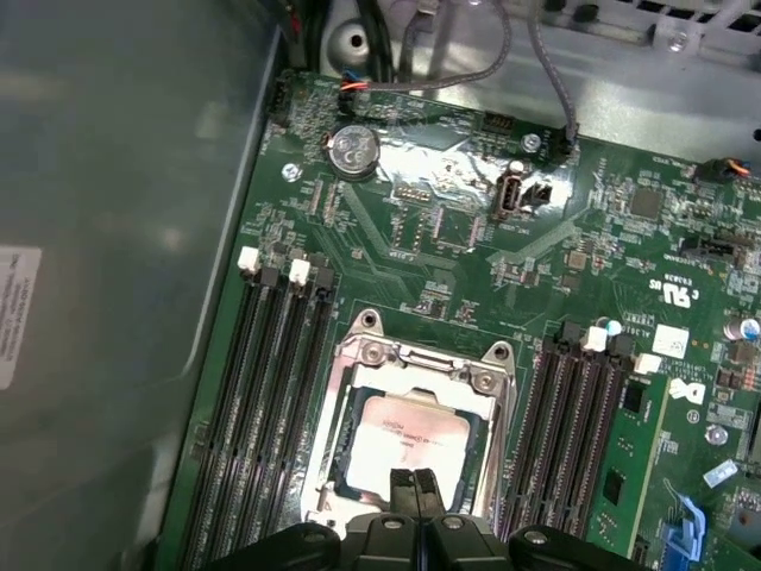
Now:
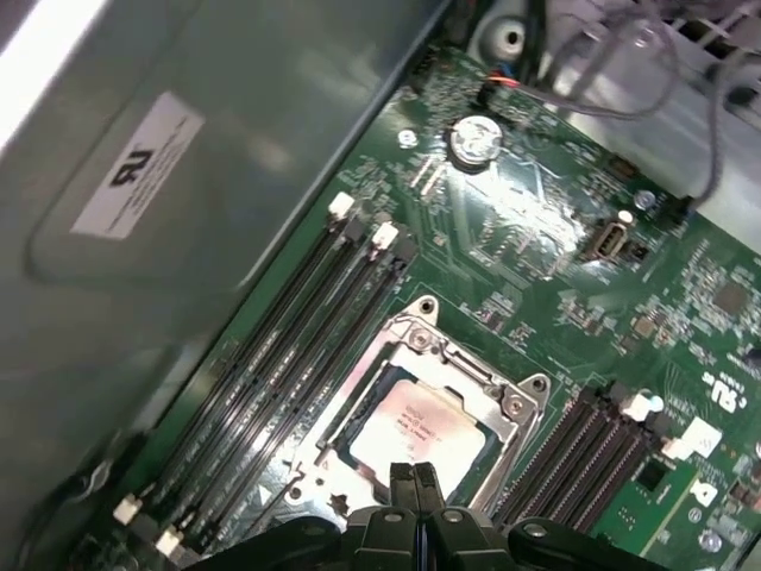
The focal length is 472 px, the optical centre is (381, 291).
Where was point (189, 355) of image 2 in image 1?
[165, 451]
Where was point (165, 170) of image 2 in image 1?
[22, 309]
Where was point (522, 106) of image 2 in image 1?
[386, 101]
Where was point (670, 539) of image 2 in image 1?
[679, 448]
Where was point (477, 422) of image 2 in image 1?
[455, 411]
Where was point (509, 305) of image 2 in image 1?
[445, 288]
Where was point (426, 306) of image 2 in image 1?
[368, 319]
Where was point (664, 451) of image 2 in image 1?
[636, 370]
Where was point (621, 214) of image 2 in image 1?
[513, 165]
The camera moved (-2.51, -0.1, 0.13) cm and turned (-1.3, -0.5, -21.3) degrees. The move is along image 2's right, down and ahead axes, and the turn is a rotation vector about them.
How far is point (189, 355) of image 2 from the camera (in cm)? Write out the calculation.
Match in image 1: (165, 451)
Lens distortion: small
Without the rotation = (165, 451) rotated by (1.3, 0.5, 21.3) degrees = (130, 351)
Disparity in x = 130 - 189 = -59 px
Pixels from centre = 130 - 381 = -251 px
Depth = (focal length * move right - pixels from centre * move ahead) / disparity = (472 * (-2.51) - (-251) * 0.13) / (-59) = (-1184.72 - (-32.63)) / (-59) = -1152.09 / (-59) = 19.5 cm
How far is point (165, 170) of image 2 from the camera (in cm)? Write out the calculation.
Match in image 1: (22, 309)
Lens distortion: small
Without the rotation = (22, 309) rotated by (1.3, 0.5, 21.3) degrees = (47, 168)
Disparity in x = 47 - 165 = -118 px
Pixels from centre = 47 - 381 = -334 px
Depth = (focal length * move right - pixels from centre * move ahead) / disparity = (472 * (-2.51) - (-334) * 0.13) / (-118) = (-1184.72 - (-43.42)) / (-118) = -1141.3 / (-118) = 9.7 cm
